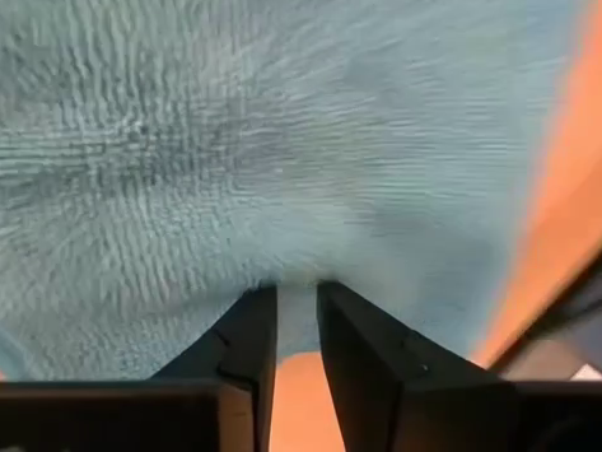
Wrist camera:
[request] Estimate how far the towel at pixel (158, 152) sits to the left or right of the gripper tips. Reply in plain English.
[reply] About 3.2 cm to the left.
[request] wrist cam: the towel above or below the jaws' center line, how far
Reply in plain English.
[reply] Looks like 4.0 cm up.
